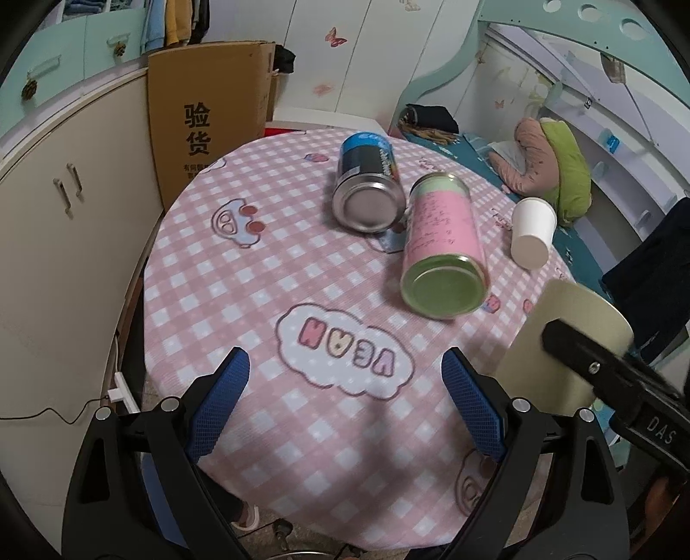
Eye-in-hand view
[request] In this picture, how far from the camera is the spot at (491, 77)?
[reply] about 48 inches
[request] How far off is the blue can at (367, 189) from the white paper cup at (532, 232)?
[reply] about 9 inches
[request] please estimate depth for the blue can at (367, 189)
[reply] about 8 inches
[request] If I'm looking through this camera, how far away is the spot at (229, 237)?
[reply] about 8 inches
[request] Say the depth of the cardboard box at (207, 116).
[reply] about 29 inches
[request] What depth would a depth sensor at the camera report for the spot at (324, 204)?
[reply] about 11 inches
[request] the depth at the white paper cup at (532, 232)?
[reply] about 10 inches
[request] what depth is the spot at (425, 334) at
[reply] about 8 inches
